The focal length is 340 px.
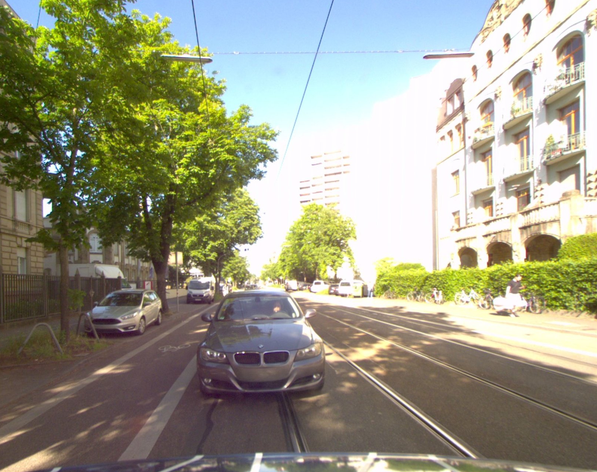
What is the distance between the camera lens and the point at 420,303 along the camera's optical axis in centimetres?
2242

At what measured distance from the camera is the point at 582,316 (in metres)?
12.6

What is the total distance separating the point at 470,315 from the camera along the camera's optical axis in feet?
50.6

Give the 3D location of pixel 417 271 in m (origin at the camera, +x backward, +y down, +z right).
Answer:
(-27.51, 2.93, 9.14)

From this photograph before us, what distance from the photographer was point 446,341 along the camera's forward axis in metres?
9.18

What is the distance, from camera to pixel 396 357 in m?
7.21

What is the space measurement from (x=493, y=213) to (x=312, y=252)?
25102 millimetres

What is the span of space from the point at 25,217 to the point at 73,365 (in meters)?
19.2

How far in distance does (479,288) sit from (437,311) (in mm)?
4225

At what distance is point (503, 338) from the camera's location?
32.2ft

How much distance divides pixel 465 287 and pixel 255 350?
19.2 metres

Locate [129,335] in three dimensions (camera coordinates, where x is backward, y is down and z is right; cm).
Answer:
(-966, 308, -531)

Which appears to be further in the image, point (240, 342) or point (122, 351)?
point (122, 351)

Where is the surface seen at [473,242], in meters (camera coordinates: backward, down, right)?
(-25.11, 0.63, 11.90)

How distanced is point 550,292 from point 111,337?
1619cm

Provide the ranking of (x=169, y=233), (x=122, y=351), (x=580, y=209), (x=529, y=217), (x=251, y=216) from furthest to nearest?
(x=251, y=216)
(x=529, y=217)
(x=580, y=209)
(x=169, y=233)
(x=122, y=351)

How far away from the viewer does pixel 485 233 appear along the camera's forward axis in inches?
947

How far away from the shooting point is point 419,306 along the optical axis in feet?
69.0

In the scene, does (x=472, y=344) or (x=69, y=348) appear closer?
(x=69, y=348)

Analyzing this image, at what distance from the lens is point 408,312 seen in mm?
18262

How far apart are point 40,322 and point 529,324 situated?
59.8ft

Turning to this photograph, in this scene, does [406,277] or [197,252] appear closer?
[406,277]

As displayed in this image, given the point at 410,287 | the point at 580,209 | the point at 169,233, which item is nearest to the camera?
the point at 169,233
